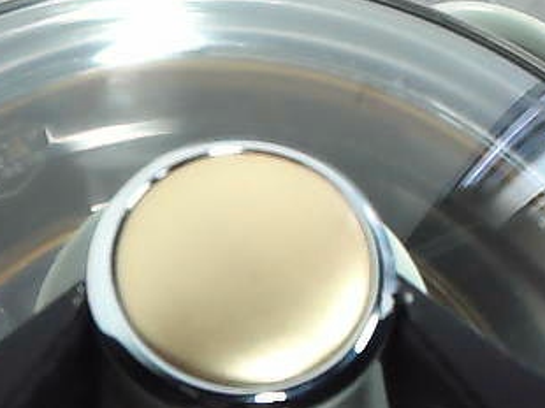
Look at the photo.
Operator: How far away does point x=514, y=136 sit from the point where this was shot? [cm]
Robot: 21 cm.
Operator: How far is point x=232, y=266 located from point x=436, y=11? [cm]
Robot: 15 cm.
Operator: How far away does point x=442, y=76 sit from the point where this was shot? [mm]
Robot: 221 mm.
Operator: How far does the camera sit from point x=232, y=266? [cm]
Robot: 11 cm.
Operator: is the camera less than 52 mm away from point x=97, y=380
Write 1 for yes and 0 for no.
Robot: 0
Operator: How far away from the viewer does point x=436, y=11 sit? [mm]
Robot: 229 mm.
